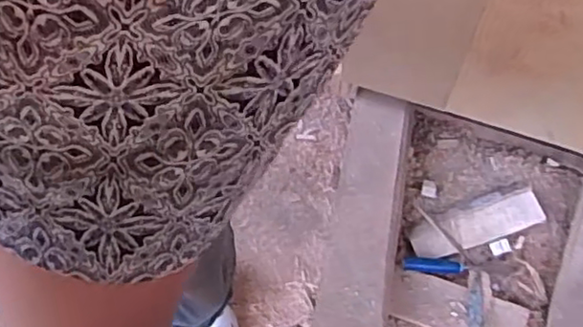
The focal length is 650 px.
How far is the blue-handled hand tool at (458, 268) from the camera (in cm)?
117.6
